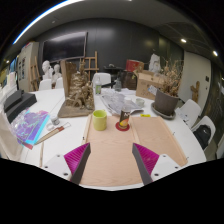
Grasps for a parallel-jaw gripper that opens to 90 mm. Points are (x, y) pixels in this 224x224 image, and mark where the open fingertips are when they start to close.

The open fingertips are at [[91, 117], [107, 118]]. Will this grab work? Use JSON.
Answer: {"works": true}

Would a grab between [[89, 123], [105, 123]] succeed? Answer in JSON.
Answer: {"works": false, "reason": "slips"}

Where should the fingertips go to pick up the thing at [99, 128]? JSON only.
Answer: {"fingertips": [[91, 118], [107, 117]]}

